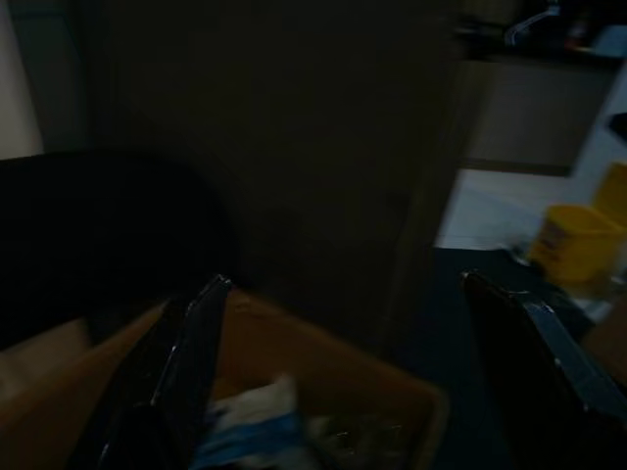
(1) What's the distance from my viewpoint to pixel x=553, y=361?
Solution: about 7.3 cm
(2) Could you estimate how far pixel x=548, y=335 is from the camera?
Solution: about 7.8 cm
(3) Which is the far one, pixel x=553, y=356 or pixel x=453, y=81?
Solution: pixel x=453, y=81
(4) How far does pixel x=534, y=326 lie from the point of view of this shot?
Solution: about 8.0 cm
